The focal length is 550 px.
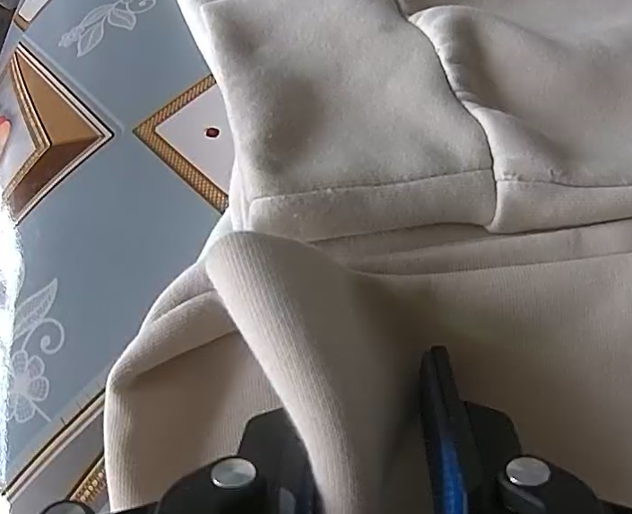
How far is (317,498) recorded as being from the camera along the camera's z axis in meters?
0.083

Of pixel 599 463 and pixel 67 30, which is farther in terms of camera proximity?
pixel 67 30

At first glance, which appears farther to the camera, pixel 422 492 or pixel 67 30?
pixel 67 30

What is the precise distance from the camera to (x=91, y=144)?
18.8cm

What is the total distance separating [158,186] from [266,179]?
0.061 metres

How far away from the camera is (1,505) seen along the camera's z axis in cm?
13.0

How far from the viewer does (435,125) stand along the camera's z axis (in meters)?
0.142

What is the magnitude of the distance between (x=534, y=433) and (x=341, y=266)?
5.7 centimetres

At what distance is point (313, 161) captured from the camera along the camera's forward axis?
0.440 ft

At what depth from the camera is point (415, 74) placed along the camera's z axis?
6.05 inches

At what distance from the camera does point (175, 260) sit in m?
0.160

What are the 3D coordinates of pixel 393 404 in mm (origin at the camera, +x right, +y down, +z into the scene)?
(15, 29, 104)

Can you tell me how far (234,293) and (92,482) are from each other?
0.077 meters

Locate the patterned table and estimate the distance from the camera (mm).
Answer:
(83, 99), 202 mm

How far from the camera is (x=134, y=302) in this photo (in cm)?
15.4

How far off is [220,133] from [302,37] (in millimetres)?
43

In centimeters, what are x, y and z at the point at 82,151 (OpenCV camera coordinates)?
(-8.6, -3.8, 18.8)

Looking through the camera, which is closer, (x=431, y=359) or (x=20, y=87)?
(x=431, y=359)
